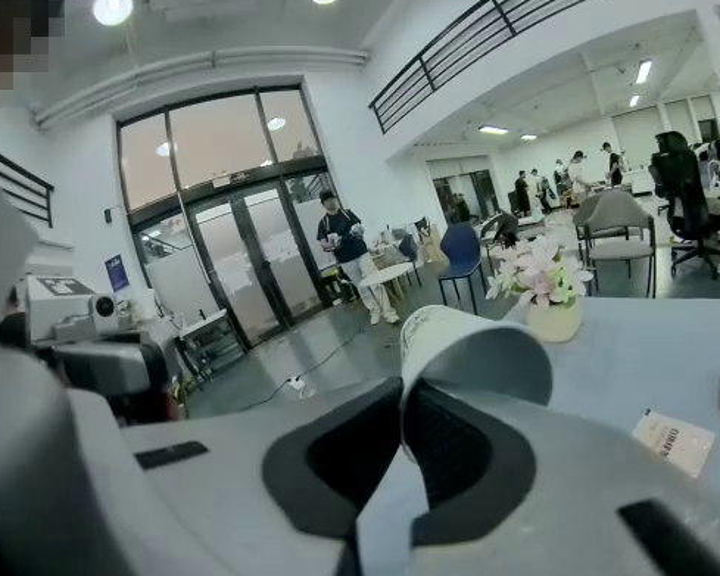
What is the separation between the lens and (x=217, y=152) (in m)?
3.18

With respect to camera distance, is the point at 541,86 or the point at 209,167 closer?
the point at 541,86

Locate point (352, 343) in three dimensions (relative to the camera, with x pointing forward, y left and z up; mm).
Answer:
(2523, 92, -632)

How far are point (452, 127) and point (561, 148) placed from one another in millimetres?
3337

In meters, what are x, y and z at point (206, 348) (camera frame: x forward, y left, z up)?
(3.288, 2.438, -0.966)

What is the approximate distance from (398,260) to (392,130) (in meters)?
2.62

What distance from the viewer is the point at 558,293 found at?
27.8 cm

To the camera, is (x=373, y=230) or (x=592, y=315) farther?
(x=373, y=230)

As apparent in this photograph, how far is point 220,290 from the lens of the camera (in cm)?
343.4

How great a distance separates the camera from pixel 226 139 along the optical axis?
3199mm

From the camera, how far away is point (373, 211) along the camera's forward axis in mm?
4070

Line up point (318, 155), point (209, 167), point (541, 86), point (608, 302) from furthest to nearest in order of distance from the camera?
point (318, 155) → point (209, 167) → point (541, 86) → point (608, 302)

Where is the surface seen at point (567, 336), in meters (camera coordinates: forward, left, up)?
(0.310, -0.388, -0.105)

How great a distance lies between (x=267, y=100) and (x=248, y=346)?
4430 millimetres

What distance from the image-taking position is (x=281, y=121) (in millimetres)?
3529

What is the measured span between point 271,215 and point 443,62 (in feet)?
12.32

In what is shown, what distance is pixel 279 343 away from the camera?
346.2 centimetres

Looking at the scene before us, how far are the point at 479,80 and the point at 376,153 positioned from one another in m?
2.39

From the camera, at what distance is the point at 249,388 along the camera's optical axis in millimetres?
2454

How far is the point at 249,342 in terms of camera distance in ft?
12.04

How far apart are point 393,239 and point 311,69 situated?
3.78 metres

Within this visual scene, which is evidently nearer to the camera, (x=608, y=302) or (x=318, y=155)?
(x=608, y=302)

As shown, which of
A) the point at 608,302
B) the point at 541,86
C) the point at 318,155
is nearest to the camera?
the point at 608,302
